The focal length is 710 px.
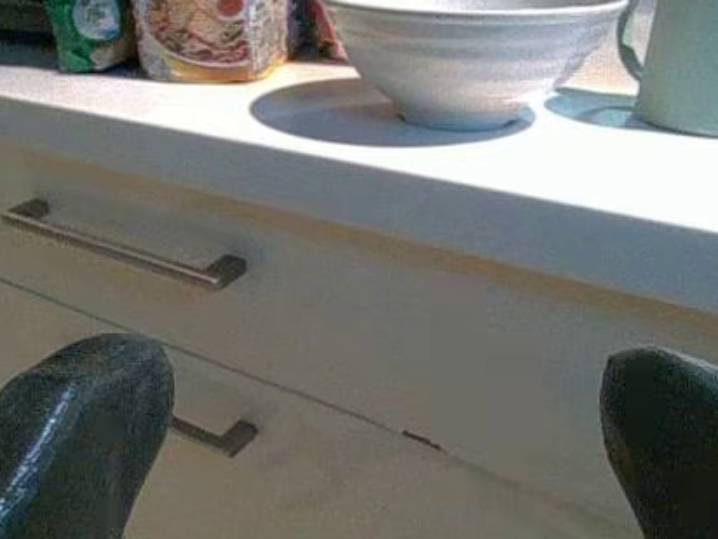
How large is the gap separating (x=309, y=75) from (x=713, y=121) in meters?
0.269

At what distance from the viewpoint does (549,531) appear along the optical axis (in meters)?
0.388

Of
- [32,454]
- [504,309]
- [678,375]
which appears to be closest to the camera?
[32,454]

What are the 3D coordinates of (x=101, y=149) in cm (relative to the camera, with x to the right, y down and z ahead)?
(-15.8, -7.4, 43.0)

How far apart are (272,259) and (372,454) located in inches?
5.35

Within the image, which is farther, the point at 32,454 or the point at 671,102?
the point at 671,102

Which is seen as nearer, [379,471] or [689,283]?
[689,283]

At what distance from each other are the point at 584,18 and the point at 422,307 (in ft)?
0.520

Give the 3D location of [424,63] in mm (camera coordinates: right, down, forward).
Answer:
(31, -101, 354)

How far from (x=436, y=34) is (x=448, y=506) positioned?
265mm

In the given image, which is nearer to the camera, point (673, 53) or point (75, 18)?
point (673, 53)

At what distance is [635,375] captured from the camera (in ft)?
0.312

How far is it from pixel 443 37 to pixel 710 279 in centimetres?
15.9

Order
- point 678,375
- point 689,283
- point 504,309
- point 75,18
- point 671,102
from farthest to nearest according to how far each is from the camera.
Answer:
point 75,18
point 671,102
point 504,309
point 689,283
point 678,375

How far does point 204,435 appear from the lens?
48.3cm

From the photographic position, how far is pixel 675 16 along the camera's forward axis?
0.387m

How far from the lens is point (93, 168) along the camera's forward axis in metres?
0.447

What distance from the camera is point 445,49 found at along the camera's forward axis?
1.128ft

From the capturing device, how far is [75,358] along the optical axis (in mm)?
81

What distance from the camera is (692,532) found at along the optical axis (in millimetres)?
80

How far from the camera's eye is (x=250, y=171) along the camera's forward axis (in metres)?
0.383

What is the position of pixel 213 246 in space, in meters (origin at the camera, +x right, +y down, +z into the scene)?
(-0.088, -0.013, 0.422)

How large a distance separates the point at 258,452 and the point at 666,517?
426 mm
